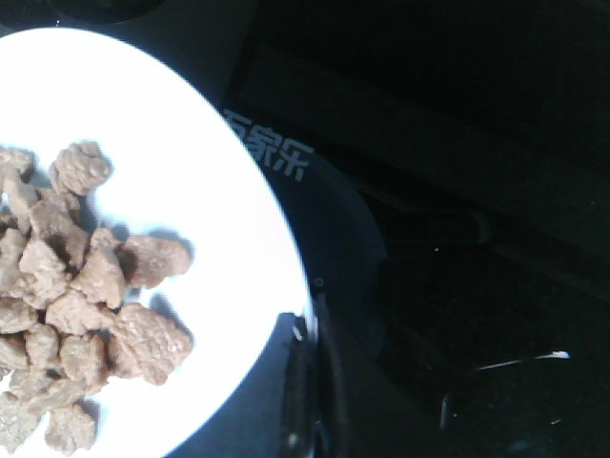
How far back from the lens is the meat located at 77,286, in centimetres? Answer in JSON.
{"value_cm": 14.8}

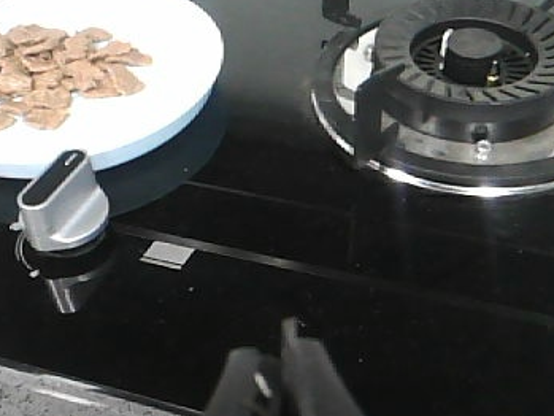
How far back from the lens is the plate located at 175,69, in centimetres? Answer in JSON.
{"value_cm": 46.8}

